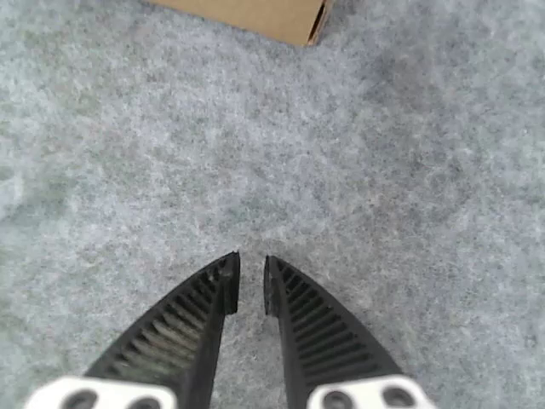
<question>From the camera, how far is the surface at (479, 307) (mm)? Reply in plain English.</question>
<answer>That's 145 millimetres.</answer>
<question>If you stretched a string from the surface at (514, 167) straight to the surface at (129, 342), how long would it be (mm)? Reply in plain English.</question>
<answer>148 millimetres</answer>
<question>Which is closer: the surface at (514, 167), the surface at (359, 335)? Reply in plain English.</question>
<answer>The closer one is the surface at (359, 335).</answer>
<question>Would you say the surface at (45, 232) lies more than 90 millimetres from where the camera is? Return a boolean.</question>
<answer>true</answer>
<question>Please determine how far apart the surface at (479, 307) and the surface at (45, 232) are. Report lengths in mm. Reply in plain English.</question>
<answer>Just about 159 millimetres.</answer>
